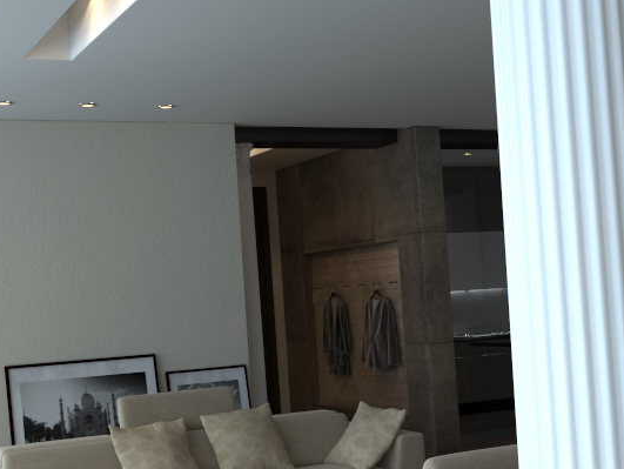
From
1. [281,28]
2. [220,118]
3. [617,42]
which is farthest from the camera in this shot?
[220,118]

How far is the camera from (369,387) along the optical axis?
10574 millimetres

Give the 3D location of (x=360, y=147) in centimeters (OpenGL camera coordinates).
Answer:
(45, 82, -996)

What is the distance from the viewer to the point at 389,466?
6697 mm

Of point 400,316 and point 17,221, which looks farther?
point 400,316

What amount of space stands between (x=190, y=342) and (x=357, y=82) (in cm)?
252

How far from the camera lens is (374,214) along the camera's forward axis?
10.2 metres

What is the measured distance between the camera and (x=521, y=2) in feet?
3.79

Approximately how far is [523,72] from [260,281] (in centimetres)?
1091

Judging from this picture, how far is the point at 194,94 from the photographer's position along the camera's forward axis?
742cm

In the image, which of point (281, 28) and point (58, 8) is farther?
point (281, 28)

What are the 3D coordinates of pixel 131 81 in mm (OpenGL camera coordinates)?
(-1192, 1004, -6852)

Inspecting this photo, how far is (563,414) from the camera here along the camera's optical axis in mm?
1116

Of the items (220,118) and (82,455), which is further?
(220,118)

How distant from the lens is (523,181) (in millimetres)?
1157

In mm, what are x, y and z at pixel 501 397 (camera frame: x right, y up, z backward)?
(2262, -1959, -12531)

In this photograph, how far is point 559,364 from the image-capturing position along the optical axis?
3.67 feet

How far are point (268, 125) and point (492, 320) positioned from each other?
225 inches

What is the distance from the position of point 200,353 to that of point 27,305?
1.45 meters

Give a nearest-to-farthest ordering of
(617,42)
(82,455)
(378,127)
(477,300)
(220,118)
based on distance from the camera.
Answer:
(617,42) → (82,455) → (220,118) → (378,127) → (477,300)

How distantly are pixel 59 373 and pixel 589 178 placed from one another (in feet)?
23.5

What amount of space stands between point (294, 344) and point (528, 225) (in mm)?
10754

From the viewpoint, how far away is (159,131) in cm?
840
